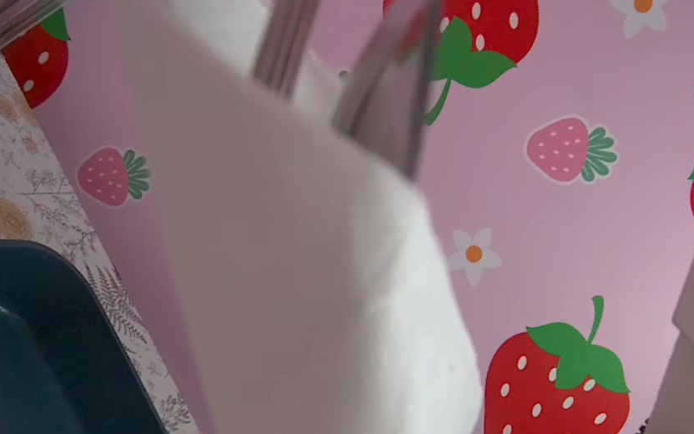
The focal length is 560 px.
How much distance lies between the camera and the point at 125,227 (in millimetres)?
709

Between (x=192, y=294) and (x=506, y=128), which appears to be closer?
(x=192, y=294)

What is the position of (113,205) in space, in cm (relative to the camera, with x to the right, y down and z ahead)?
(-28.3, -0.6, 71.3)

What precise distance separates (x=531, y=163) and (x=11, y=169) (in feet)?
1.737

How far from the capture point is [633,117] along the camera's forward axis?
2.014 ft

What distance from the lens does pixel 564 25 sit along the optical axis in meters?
0.629

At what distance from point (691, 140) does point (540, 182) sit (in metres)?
0.165

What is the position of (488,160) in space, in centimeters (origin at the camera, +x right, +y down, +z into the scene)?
(16.1, -5.4, 63.9)

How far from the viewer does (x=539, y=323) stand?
24.59 inches

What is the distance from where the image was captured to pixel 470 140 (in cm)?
64.3

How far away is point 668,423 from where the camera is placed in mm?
157

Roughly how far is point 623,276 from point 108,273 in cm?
57.3

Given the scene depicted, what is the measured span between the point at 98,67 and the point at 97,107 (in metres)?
0.043

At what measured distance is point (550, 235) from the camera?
625 mm

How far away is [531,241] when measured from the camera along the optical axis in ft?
2.061

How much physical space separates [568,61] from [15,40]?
643 mm

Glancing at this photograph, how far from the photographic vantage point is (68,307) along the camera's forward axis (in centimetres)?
46.2

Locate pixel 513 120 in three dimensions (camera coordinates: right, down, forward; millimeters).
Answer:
(187, -94, 635)

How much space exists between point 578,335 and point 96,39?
0.653 meters
